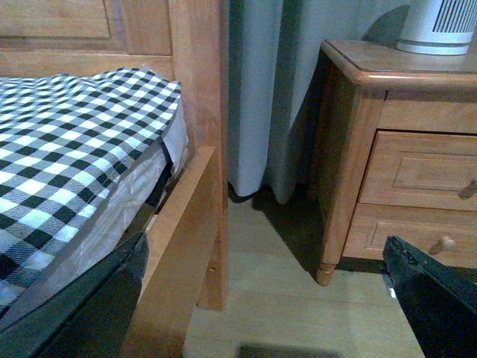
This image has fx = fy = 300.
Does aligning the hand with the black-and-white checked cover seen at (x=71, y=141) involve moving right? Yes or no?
No
